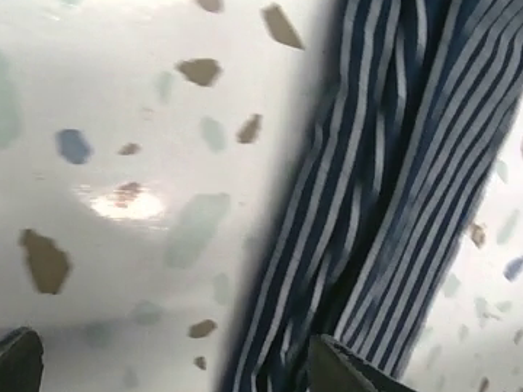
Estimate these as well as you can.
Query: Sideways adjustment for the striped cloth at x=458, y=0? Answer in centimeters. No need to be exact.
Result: 9 cm to the right
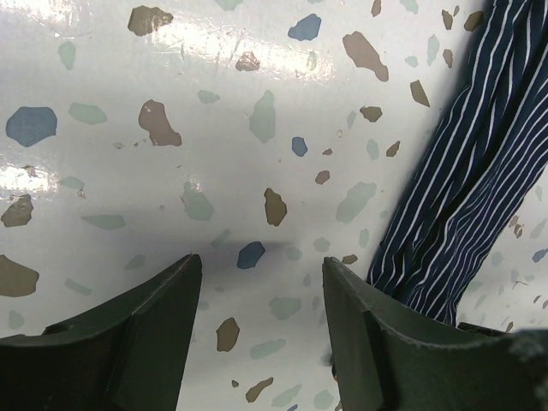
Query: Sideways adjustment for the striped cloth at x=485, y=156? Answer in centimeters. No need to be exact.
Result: 12 cm to the right
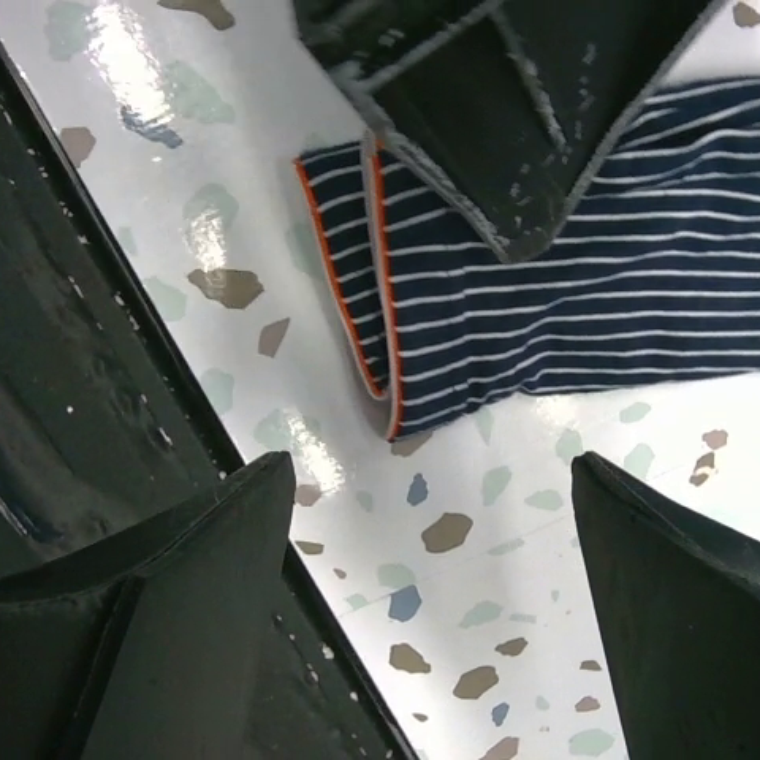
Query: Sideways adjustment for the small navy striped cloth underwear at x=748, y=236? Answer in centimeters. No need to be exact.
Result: 9 cm to the right
